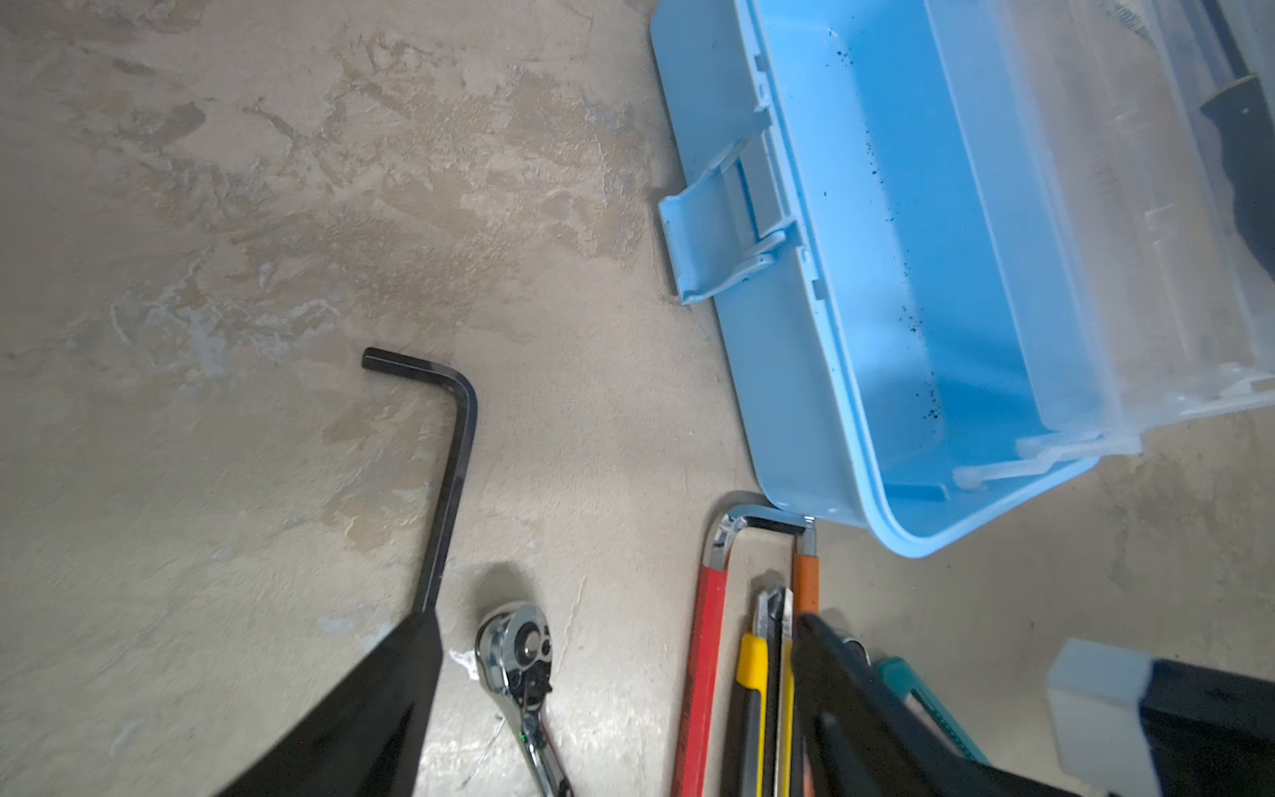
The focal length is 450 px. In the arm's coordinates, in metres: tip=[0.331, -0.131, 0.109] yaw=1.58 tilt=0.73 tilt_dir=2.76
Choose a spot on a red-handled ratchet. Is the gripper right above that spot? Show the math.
Red-handled ratchet: at (520, 645)
Where the gripper would land: (532, 566)
Error right in the image ≈ -0.007 m
Error up in the image ≈ -0.022 m
Image right, in the arm's axes = (cos(yaw), sin(yaw)) = (cos(1.58), sin(1.58)) = (-0.009, 1.000)
Image up, in the arm's axes = (-sin(yaw), cos(yaw)) = (-1.000, -0.009)
Move = error right × image right + error up × image up = -0.007 × (-0.009, 1.000) + (-0.022) × (-1.000, -0.009) = (0.022, -0.007) m
New position = tip + move = (0.331, -0.131) + (0.022, -0.007) = (0.353, -0.138) m
Distance to move = √(0.022² + (-0.007)²) = 0.023 m
Lined up (within 0.02 m)? 0.023 ≥ 0.02, so no
